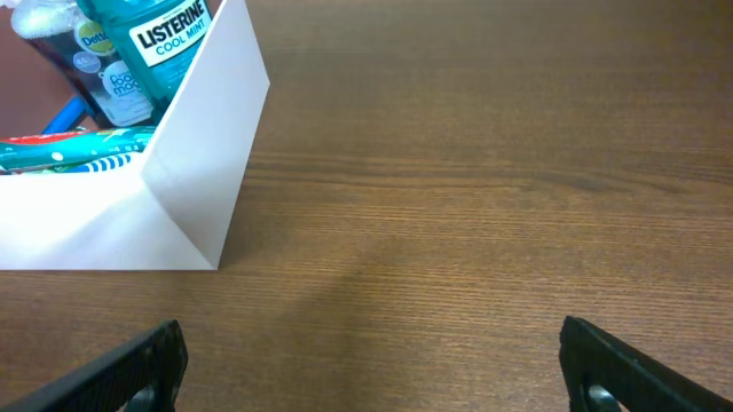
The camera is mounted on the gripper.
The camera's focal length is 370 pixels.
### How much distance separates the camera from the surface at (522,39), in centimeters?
36.3 cm

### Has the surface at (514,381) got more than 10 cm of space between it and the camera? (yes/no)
Yes

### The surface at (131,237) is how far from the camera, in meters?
0.197 m

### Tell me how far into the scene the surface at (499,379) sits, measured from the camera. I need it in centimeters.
18.4 cm

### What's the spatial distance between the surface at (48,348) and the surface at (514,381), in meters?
0.254 m

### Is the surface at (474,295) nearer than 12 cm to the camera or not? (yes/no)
No

